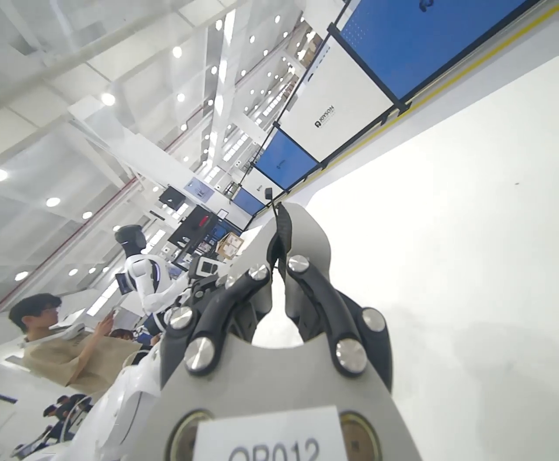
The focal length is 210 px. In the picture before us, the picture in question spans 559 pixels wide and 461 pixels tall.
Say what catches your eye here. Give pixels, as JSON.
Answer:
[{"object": "zip tie", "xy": [273, 205]}]

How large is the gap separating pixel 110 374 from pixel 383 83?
3297 millimetres

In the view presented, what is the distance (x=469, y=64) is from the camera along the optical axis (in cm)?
154.7

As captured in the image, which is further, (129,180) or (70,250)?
(129,180)

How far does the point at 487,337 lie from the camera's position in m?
0.157

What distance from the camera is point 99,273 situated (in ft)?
16.601

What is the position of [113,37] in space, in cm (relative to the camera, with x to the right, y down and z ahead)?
(-255.3, -270.9, 288.9)

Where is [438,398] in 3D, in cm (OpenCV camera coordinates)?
(12.6, 14.6, 15.8)

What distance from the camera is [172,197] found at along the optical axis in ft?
14.019

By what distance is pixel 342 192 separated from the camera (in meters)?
0.567

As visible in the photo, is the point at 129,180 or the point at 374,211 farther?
the point at 129,180

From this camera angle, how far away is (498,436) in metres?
0.123

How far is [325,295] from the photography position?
74 mm

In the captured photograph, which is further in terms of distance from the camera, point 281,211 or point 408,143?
point 408,143

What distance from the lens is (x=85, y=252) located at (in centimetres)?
470.5

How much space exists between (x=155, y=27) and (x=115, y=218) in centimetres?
425.4

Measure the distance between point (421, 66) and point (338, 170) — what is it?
4.033ft

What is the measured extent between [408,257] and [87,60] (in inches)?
177.38
